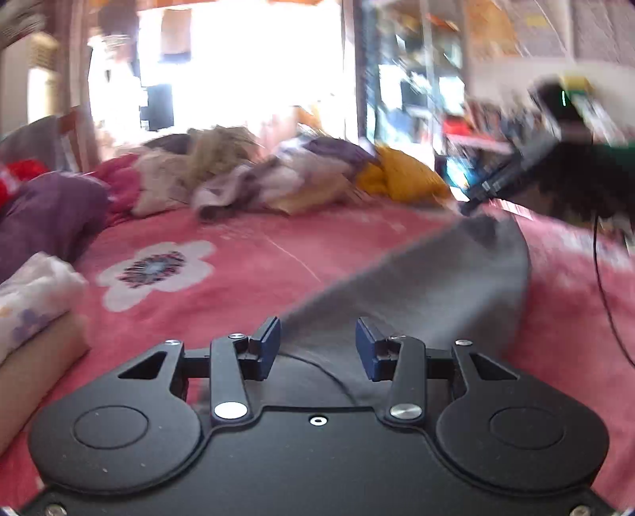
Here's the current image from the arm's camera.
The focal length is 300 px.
Is the camera more than 47 cm away from the surface at (139, 160)?
(A) Yes (B) No
(A) Yes
Which of the two, the surface at (386, 128) or the surface at (261, 208), is further from the camera?
(A) the surface at (261, 208) (B) the surface at (386, 128)
(B) the surface at (386, 128)
Checking: how far is the surface at (443, 211) from my camera right now?
(A) 20.5 cm (B) 30.2 cm (C) 44.5 cm (D) 65.4 cm
(D) 65.4 cm
Distance between the surface at (386, 128) and the surface at (106, 53) please
(A) 493.5 cm (B) 55.5 cm (C) 115.0 cm (D) 238.2 cm
(D) 238.2 cm
How far away from the viewer does the surface at (501, 374) sit?
(A) 14.5 cm (B) 29.5 cm (C) 7.2 cm (D) 59.9 cm
(C) 7.2 cm
Answer this for the image: the surface at (106, 53) closer to the camera than the surface at (405, 176)?
(A) No (B) Yes
(A) No
